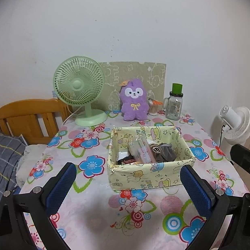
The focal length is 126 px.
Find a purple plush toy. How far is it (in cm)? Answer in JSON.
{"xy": [134, 101], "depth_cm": 58.7}
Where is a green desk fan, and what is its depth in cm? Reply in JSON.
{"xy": [79, 89], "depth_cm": 43.9}
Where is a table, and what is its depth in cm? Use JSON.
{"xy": [93, 213], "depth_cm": 22.7}
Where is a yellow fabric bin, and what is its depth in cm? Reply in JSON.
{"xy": [146, 174], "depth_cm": 24.5}
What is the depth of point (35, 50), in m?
0.50
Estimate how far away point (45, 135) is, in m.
0.79
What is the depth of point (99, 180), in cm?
31.1
